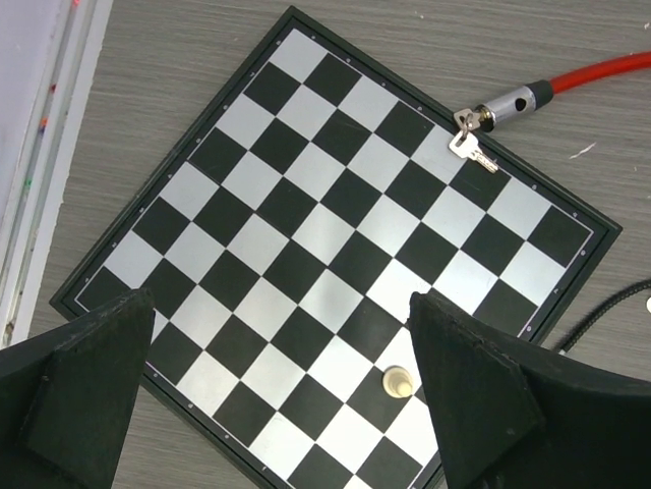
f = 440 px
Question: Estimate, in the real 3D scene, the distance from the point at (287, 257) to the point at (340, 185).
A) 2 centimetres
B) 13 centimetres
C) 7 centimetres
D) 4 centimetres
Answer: C) 7 centimetres

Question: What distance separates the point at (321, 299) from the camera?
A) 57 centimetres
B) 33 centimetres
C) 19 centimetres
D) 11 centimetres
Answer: B) 33 centimetres

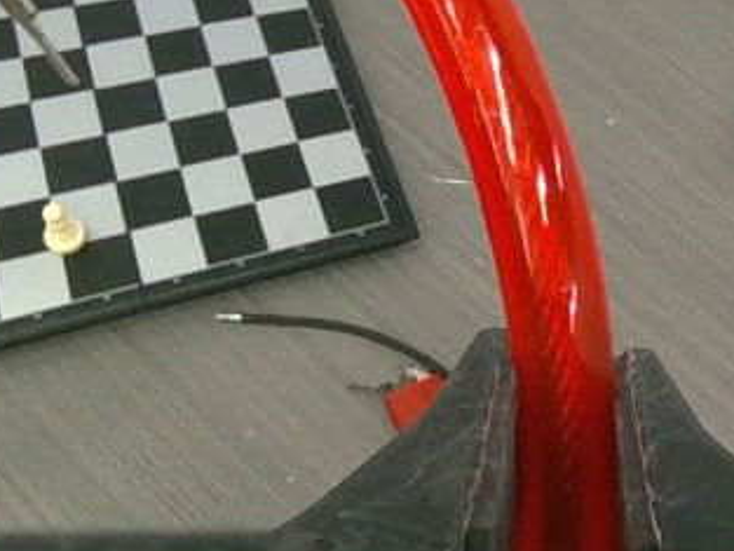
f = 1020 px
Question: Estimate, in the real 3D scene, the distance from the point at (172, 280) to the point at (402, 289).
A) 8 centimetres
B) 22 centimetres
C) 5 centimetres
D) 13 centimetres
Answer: D) 13 centimetres

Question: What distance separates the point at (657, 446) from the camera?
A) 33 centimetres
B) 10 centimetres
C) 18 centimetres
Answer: B) 10 centimetres

